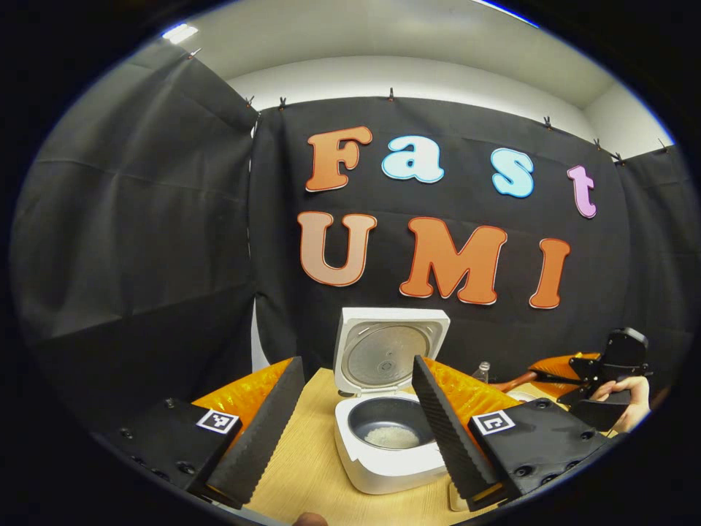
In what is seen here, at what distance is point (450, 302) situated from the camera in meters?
0.761

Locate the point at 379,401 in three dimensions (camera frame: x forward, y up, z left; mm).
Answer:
(464, -375, -67)

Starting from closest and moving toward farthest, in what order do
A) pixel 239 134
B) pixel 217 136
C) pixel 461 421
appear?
pixel 461 421 → pixel 217 136 → pixel 239 134

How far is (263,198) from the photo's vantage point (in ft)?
3.059

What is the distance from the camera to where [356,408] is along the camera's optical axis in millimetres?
429

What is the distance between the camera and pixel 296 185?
89.9 centimetres

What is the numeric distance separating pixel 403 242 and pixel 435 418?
73.5 centimetres

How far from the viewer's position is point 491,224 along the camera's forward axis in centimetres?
71.0

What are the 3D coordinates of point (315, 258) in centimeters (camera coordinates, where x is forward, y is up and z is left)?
(89.5, 2.1, 13.4)

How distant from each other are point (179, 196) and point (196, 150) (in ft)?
0.672

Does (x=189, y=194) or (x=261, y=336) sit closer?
(x=189, y=194)

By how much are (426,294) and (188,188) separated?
90.3 centimetres

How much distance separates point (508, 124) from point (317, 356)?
4.729 feet

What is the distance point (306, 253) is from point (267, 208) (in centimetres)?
28.9

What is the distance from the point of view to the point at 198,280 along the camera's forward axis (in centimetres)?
65.2

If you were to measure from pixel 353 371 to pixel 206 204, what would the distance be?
747mm

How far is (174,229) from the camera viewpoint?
545 mm

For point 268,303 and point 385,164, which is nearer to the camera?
point 385,164

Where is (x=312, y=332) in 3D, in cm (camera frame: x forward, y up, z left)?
(94.2, -33.2, 16.0)

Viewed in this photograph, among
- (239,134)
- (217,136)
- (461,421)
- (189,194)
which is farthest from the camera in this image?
(239,134)

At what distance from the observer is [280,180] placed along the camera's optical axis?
0.930 metres

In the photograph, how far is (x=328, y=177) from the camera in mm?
854
